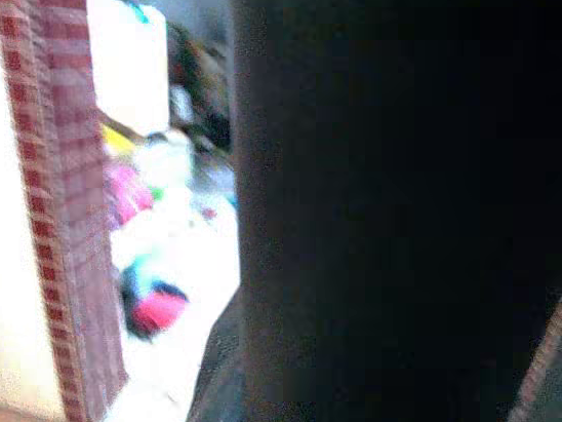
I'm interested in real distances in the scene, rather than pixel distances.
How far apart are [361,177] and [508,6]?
0.089ft

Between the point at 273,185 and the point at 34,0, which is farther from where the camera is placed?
the point at 34,0

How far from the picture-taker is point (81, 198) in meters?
0.827

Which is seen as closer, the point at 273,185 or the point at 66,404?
the point at 273,185

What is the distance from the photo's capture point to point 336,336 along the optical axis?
66 millimetres

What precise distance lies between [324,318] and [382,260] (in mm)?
14

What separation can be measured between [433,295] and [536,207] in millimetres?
18

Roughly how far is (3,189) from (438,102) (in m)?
0.912

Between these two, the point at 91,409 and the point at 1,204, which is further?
the point at 91,409

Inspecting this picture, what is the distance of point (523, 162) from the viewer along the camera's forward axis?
54mm

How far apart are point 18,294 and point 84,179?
0.291 metres

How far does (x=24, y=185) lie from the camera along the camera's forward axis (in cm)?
76.3

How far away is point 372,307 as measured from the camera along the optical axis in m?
0.063

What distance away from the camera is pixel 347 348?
6.6 centimetres

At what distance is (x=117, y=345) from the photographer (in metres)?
1.043

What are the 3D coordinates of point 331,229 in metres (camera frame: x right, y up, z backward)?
(0.007, -0.003, -0.060)

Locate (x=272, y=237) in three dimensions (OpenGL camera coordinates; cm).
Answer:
(-0.1, -0.4, -6.5)

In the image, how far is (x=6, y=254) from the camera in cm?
84.3

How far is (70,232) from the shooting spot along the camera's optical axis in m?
0.807

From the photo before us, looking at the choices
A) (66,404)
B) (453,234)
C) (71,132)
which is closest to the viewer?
(453,234)

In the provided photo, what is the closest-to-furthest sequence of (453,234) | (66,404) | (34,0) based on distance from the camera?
(453,234)
(34,0)
(66,404)

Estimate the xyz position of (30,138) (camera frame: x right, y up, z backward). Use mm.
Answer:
(-434, 126, -720)
